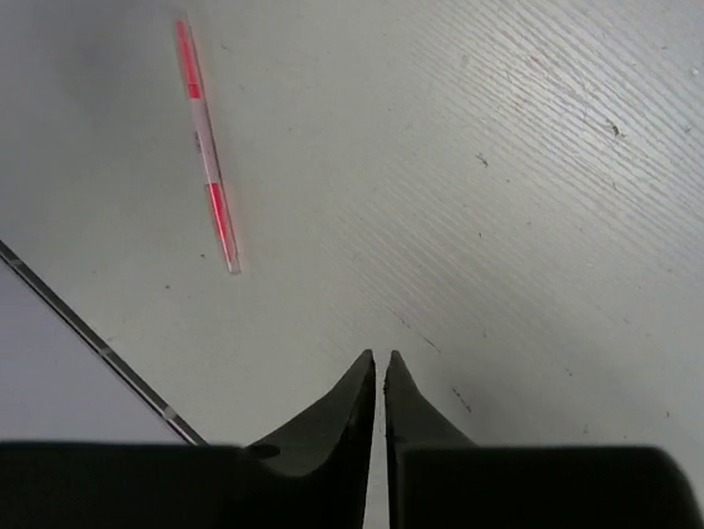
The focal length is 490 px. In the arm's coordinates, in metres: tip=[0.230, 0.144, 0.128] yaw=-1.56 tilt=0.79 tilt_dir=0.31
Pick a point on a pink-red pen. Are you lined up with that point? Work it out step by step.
Pink-red pen: at (184, 43)
Spot straight below the gripper: (452, 310)
Offset right in the image ≈ -0.155 m
Offset up in the image ≈ 0.148 m
Image right, in the arm's axes = (cos(yaw), sin(yaw)) = (cos(-1.56), sin(-1.56)) = (0.011, -1.000)
Image up, in the arm's axes = (-sin(yaw), cos(yaw)) = (1.000, 0.011)
Move = offset right * image right + offset up * image up = -0.155 * (0.011, -1.000) + 0.148 * (1.000, 0.011) = (0.146, 0.157) m
Target = tip + move = (0.230, 0.144) + (0.146, 0.157) = (0.376, 0.301) m
Distance to move = sqrt(0.146^2 + 0.157^2) = 0.214 m
Lined up (within 0.02 m)? 0.214 >= 0.02, so no
